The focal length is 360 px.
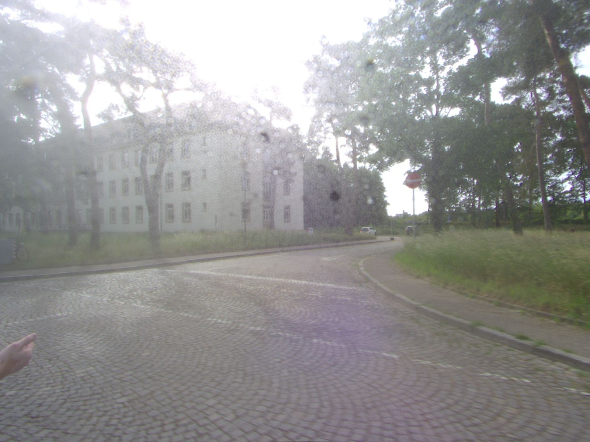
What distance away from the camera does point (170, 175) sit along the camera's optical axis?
46.0m

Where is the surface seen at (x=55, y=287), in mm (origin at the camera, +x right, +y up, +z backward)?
(-5957, -1606, -9154)

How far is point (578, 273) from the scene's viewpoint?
5852 millimetres

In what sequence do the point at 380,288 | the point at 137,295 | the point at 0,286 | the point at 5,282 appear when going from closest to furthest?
1. the point at 137,295
2. the point at 380,288
3. the point at 0,286
4. the point at 5,282

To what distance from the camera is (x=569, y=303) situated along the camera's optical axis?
5.61 metres

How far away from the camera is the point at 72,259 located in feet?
49.3

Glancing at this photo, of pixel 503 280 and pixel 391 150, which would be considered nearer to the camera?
pixel 503 280

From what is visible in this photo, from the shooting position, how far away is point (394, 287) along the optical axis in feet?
28.7

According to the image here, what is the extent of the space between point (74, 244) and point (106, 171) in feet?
110

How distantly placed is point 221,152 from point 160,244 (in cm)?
2215

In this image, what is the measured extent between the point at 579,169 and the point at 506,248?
3604 inches

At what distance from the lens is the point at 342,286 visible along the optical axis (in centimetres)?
960

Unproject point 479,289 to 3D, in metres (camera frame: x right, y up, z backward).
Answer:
(3.86, -1.38, -7.41)

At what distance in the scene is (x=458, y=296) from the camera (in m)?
7.51

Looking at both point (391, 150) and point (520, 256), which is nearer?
point (520, 256)

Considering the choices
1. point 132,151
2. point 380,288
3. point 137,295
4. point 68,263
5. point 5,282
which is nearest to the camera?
point 137,295

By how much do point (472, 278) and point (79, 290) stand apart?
9282 millimetres

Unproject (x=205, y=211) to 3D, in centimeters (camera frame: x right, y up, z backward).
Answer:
(-989, 100, -4024)

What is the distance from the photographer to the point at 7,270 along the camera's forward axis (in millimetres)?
12948

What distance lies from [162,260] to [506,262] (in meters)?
13.6

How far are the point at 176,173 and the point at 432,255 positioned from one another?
124 feet

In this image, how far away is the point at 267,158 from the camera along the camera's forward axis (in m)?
46.2

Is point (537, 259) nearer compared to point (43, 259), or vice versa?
point (537, 259)
